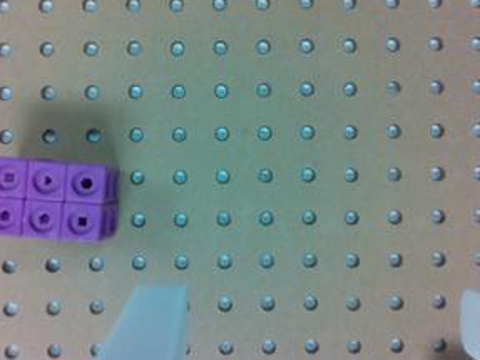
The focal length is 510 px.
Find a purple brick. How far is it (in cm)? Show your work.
Pixel: (4, 218)
Endpoints: (1, 233), (5, 198)
Size in the image = sqrt((5 - 1)**2 + (233 - 198)**2) = 35 px
Physical size ~ 1.9 cm
Depth = focal length * physical size / size in the image = 510 * 1.9 / 35 = 27.7 cm
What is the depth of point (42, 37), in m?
0.303
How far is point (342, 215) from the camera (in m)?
0.306
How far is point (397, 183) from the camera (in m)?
0.306
